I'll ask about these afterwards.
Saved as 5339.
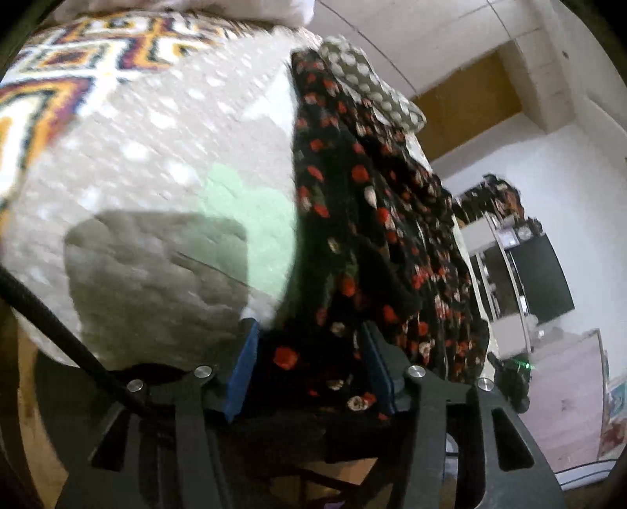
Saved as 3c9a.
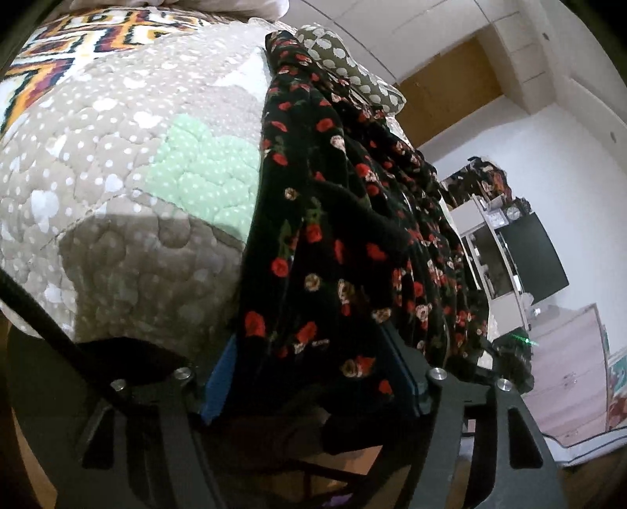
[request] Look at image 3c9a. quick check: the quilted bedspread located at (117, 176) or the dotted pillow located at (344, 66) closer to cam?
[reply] The quilted bedspread.
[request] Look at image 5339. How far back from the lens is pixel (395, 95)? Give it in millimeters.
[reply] Approx. 590 millimetres.
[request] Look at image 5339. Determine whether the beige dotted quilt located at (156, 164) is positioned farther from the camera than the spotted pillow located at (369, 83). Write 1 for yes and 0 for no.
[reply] 0
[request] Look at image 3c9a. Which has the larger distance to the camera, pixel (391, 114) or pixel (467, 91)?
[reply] Pixel (467, 91).
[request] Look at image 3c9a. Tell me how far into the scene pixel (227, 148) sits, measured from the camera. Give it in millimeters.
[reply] Approx. 114 millimetres.
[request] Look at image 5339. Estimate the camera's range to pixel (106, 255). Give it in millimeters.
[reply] Approx. 71 millimetres.
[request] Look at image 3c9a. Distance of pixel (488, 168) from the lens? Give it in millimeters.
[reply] Approx. 1854 millimetres.
